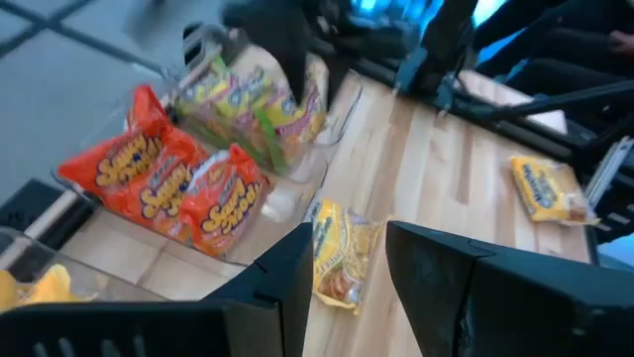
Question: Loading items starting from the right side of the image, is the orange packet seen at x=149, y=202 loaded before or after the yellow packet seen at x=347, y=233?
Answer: after

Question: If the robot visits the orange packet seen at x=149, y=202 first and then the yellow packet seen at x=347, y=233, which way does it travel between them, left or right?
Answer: right

